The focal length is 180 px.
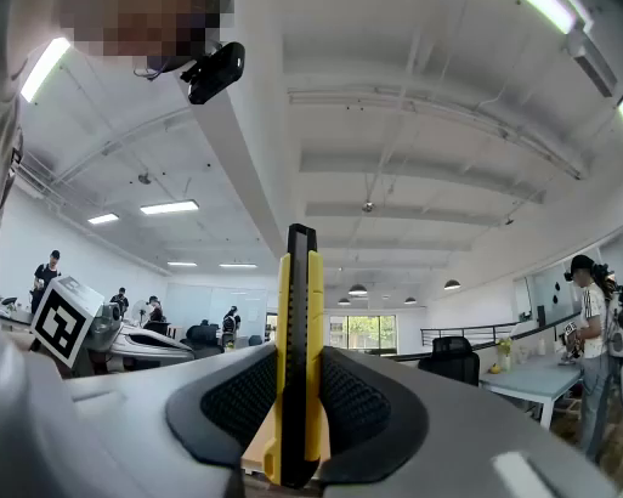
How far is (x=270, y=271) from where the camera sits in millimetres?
6490

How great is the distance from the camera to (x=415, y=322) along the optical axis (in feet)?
20.761

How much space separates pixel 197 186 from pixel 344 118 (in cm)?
300.1

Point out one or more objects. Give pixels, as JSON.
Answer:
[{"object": "knife", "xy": [300, 346]}]

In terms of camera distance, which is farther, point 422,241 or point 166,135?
point 422,241

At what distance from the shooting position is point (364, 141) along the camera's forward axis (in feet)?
8.195

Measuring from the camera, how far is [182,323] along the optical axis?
545.2cm

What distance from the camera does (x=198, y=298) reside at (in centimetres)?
589.6

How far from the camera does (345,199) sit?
12.781ft

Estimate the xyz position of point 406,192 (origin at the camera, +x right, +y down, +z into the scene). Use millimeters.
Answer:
(1959, -1187, 3552)

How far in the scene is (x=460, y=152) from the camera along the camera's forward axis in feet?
7.783

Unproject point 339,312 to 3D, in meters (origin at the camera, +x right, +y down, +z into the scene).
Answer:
(1.103, 2.472, 6.866)

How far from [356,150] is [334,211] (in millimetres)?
1672

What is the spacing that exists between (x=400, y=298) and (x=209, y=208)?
7129 mm

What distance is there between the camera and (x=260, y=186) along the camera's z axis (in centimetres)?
127.9

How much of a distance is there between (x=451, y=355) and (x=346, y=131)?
2817 millimetres

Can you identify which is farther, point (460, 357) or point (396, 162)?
point (396, 162)

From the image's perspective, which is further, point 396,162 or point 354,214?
point 354,214
